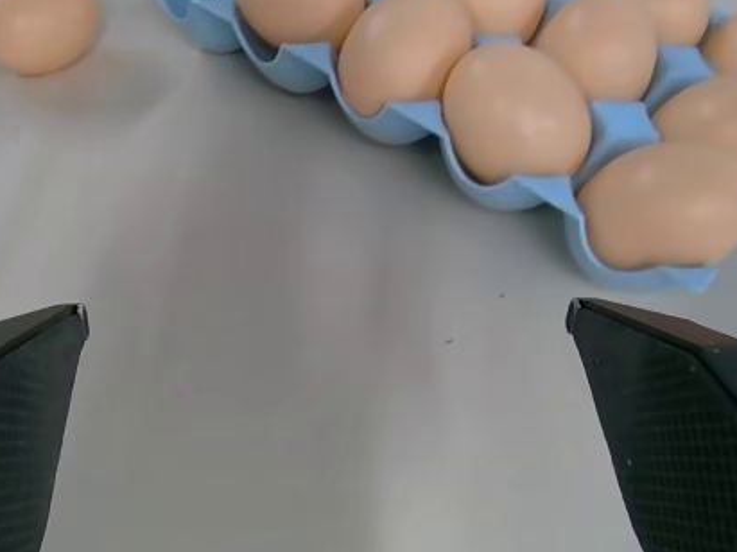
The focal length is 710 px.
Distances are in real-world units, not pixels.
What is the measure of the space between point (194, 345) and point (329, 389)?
0.135ft

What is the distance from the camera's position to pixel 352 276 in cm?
22.8

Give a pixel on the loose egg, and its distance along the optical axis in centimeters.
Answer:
(36, 17), 25.0 centimeters

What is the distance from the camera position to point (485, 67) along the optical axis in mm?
224

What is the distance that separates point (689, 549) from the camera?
0.254 feet

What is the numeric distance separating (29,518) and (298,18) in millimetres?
212

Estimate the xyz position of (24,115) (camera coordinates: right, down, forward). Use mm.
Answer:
(-135, -63, 265)

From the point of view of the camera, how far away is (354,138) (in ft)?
0.898

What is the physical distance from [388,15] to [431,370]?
0.119 meters

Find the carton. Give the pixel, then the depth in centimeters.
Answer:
(522, 192), 22.2 centimeters

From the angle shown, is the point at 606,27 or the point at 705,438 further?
the point at 606,27

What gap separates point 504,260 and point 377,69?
0.076 m

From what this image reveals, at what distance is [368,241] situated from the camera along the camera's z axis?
0.240 meters

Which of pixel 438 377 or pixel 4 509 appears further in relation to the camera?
pixel 438 377

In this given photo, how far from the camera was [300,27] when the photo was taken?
25.2 centimetres

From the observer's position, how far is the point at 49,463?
83 millimetres

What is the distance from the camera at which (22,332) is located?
3.09 inches

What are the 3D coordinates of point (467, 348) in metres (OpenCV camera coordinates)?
(0.029, 0.022, 0.215)
